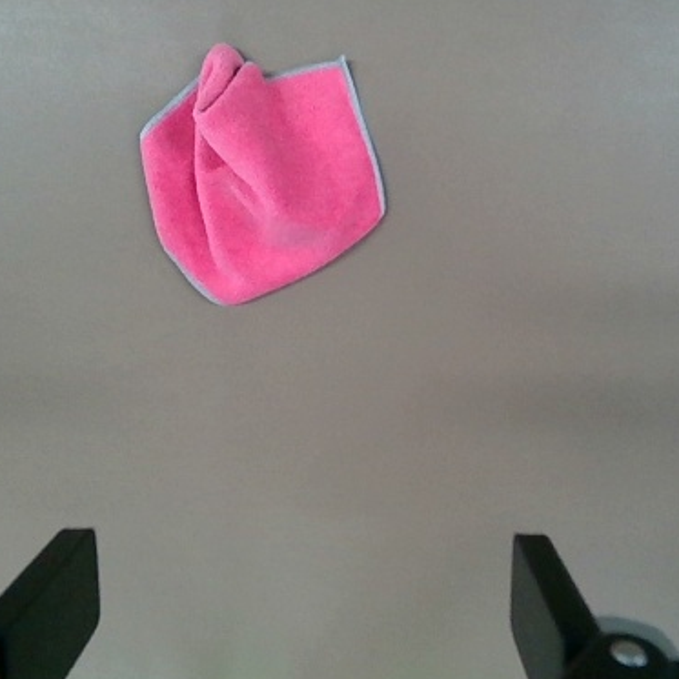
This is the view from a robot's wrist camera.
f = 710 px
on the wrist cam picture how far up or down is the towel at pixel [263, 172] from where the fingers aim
A correction of 105 mm up.
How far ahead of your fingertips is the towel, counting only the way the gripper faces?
That'd be 354 mm.
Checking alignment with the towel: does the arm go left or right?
Left!
